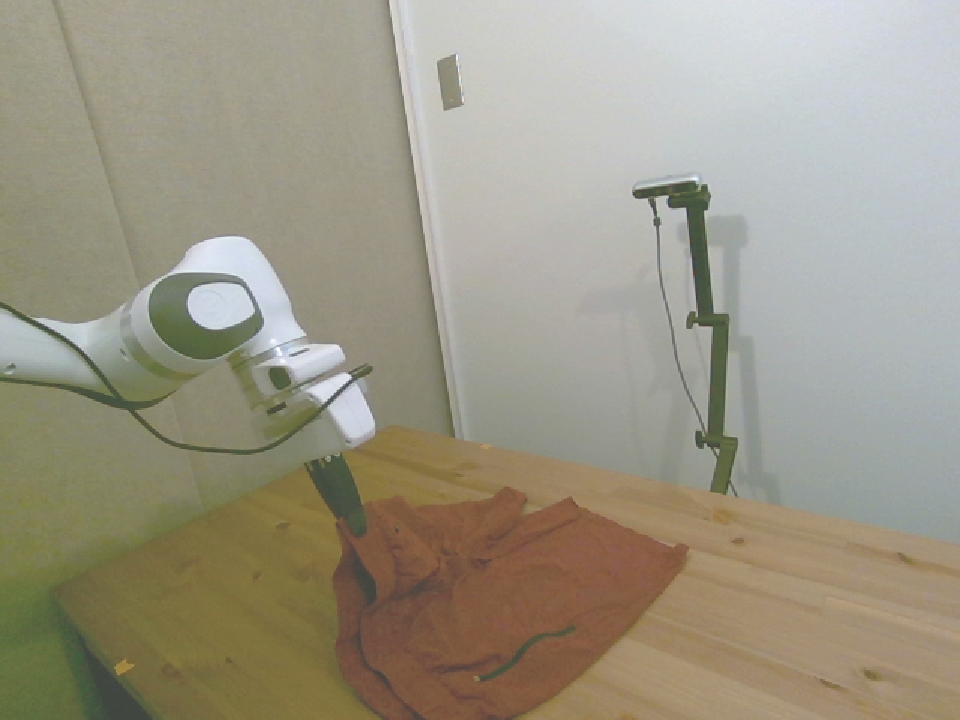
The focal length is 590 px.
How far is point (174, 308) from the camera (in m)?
0.515
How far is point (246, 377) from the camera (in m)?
0.609
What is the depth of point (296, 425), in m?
0.630
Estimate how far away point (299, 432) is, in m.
0.632
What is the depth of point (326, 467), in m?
0.635
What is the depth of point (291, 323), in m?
0.630
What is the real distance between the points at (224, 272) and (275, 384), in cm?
12.1
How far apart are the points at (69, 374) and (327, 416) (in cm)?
23.8
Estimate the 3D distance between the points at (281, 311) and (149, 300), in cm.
13.3
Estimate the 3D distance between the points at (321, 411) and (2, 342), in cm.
27.1
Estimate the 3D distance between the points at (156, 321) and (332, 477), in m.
0.237
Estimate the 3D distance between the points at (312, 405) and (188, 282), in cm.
16.4
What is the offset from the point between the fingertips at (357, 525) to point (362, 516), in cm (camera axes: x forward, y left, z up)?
-0.4, -0.6, 1.1
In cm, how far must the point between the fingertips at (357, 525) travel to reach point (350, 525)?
1.5
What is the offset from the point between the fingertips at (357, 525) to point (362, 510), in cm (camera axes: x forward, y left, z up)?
-0.3, -0.6, 1.8
